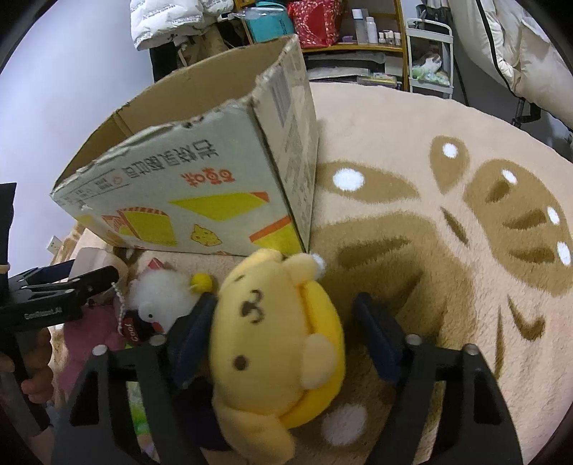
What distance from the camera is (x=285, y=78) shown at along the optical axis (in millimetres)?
88

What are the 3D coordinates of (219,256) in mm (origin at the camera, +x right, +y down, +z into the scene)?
(-52, 15, 166)

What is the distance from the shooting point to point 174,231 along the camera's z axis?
0.458 feet

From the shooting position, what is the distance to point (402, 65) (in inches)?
24.91

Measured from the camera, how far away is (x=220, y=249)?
0.501 feet

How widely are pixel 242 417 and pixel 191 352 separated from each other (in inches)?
1.30

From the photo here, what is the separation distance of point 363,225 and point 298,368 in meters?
0.109

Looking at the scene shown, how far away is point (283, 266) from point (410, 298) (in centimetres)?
8.1

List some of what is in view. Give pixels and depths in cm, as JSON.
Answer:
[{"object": "white fluffy plush", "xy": [161, 300], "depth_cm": 10.9}, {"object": "beige rug", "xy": [448, 215], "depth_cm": 13.5}, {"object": "yellow dog plush", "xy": [276, 340], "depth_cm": 7.8}]

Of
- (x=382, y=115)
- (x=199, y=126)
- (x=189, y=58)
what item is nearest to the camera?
(x=199, y=126)

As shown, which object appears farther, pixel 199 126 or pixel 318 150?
pixel 318 150

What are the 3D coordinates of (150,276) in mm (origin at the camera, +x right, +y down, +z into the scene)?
(-85, 25, 119)

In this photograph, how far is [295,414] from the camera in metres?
0.069

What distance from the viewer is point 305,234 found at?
139 mm

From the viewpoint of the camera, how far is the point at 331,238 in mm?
151

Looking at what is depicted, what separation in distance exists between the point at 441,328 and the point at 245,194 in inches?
5.23

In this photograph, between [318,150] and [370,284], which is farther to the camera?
[318,150]

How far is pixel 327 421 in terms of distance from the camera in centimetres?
8.8
